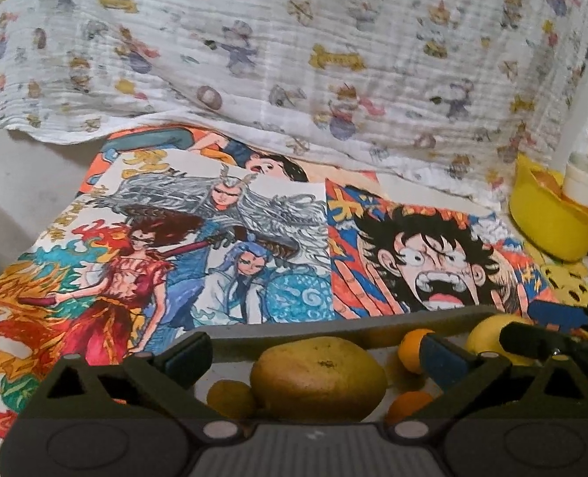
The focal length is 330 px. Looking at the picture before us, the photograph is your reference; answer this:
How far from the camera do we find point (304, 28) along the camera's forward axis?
344 millimetres

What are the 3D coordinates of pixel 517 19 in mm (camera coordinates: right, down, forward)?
(316, -332, 308)

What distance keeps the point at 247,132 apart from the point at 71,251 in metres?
0.277

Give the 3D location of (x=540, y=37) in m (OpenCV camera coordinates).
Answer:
(0.369, -0.322, 0.318)

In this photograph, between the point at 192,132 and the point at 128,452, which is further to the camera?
the point at 192,132

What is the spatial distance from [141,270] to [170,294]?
0.106 ft

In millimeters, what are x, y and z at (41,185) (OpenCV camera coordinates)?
(-487, -109, 480)

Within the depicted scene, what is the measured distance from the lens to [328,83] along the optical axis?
1.282 feet

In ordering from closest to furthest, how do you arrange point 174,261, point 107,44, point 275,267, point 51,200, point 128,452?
point 128,452, point 174,261, point 275,267, point 107,44, point 51,200

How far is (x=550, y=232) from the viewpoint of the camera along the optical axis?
1.241 feet

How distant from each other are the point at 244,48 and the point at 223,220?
0.229 meters

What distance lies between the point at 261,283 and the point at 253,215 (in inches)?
3.74

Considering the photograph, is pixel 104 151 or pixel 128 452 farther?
pixel 104 151

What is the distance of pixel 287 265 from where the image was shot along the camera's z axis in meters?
0.280

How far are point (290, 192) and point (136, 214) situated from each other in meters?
0.177

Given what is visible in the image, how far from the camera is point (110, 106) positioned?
1.283 feet

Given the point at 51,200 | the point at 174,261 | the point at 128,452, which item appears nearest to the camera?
the point at 128,452

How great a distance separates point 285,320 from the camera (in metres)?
0.232

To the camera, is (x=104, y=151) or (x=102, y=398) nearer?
(x=102, y=398)

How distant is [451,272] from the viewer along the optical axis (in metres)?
0.316

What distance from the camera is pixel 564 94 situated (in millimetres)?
378

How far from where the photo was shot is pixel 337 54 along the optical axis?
0.366 metres

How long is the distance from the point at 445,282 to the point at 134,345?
0.284 m
